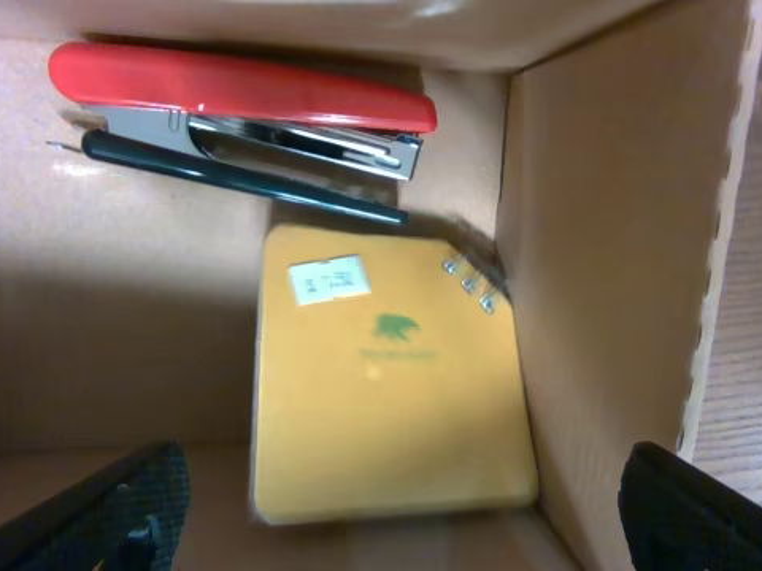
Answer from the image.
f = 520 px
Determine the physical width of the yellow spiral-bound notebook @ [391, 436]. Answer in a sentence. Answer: I'd say 7.9 cm.
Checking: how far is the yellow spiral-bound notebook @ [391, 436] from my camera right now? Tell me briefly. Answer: 14.0 cm, roughly.
